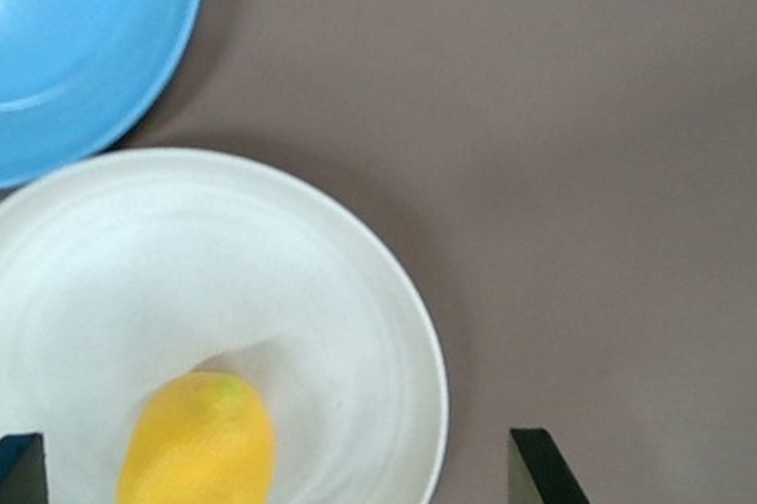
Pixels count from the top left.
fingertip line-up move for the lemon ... 3.6 cm left; 7.0 cm down
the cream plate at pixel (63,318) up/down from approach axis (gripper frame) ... 2.8 cm down
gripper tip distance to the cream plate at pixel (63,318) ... 19.9 cm
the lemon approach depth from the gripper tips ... 11.4 cm
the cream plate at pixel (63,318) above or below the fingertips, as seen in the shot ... above
